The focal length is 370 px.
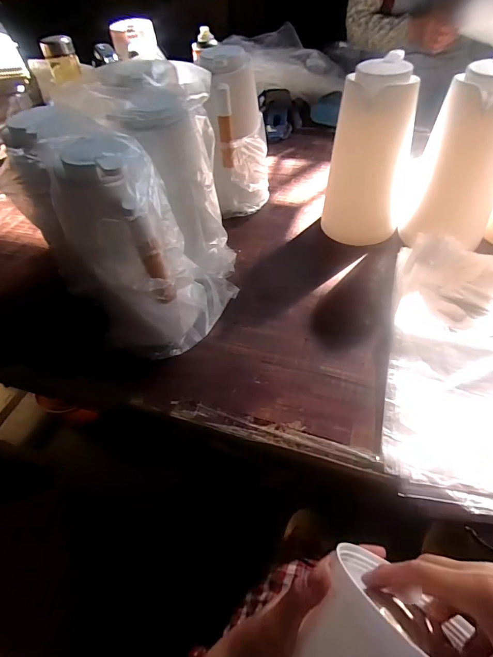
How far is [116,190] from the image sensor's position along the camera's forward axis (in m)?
0.380

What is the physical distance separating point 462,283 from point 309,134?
0.586 meters

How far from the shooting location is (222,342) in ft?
1.727

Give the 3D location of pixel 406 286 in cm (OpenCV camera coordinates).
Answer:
(23.2, -6.0, 54.1)

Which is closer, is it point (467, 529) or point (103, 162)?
point (103, 162)

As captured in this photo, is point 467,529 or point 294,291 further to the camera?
point 294,291

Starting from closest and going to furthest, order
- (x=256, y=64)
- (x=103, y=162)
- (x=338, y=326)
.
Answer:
(x=103, y=162), (x=338, y=326), (x=256, y=64)

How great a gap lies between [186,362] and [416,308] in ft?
1.051

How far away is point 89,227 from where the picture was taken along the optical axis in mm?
400

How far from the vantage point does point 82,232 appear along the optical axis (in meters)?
0.406

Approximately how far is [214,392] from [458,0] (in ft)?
3.982

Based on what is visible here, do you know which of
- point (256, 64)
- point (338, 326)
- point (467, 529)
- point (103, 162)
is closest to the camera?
point (103, 162)

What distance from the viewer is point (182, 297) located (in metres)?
0.492

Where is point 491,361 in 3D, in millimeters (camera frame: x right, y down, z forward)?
(292, 39, 446)

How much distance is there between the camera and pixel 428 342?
469 millimetres

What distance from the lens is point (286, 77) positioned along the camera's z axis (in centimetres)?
104.2

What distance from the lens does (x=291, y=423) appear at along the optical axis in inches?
17.18

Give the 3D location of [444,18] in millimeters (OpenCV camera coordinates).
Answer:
(527, -826, 997)

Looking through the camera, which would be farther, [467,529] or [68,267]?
[68,267]

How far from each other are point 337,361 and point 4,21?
2690mm

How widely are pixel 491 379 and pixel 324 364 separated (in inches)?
7.61

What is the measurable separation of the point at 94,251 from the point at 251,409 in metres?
0.251

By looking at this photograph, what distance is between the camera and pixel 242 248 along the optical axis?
25.89 inches
